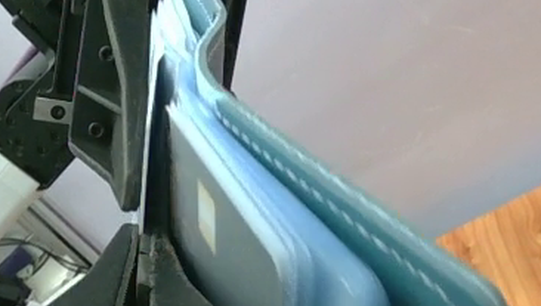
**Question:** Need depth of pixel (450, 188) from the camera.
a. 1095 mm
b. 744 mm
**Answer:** b

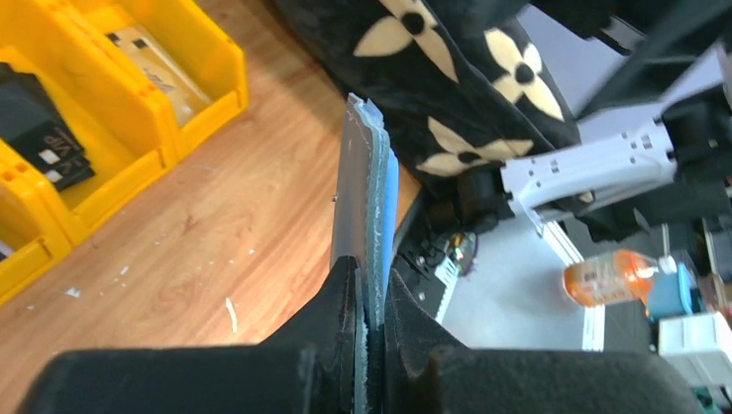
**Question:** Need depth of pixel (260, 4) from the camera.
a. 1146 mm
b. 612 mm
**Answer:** b

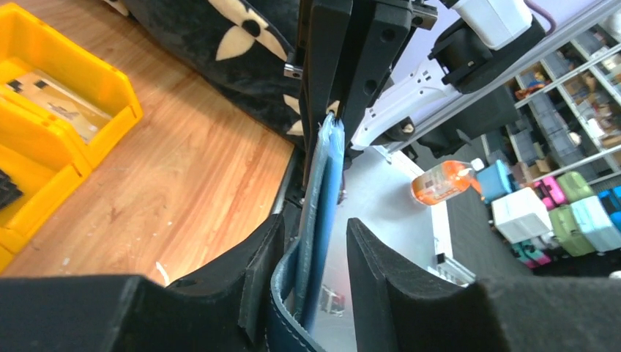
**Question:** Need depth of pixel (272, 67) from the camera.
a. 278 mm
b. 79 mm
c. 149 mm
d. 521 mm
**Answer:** d

